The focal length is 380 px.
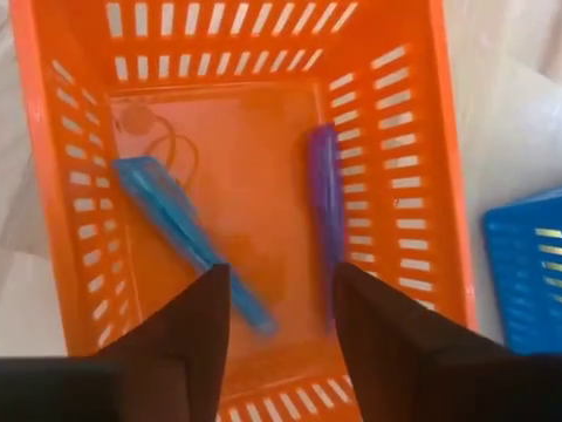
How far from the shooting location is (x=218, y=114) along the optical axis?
0.479 feet

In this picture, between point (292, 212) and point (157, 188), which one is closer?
point (157, 188)

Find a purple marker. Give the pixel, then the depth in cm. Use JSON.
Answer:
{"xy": [324, 211], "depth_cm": 15.8}

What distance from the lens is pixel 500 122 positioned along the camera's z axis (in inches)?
7.88

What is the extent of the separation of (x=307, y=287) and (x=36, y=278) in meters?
0.103

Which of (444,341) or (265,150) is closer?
(444,341)

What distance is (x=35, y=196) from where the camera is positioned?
0.410 feet

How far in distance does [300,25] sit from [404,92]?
4.0 centimetres

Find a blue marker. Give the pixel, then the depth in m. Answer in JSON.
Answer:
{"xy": [187, 239], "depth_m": 0.136}

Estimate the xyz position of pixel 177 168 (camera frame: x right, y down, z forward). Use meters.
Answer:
(-0.039, -0.016, 0.141)

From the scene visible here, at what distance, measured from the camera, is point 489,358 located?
5.9 cm

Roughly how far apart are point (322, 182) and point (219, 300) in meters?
0.087

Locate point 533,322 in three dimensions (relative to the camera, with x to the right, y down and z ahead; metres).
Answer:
(0.112, 0.050, 0.177)

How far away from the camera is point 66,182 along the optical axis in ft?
0.277

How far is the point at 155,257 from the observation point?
0.137 m

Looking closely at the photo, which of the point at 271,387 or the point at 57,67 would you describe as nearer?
the point at 57,67

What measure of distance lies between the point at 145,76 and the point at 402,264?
0.367ft

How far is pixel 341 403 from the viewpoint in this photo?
5.75 inches

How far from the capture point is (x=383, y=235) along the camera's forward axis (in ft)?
0.476
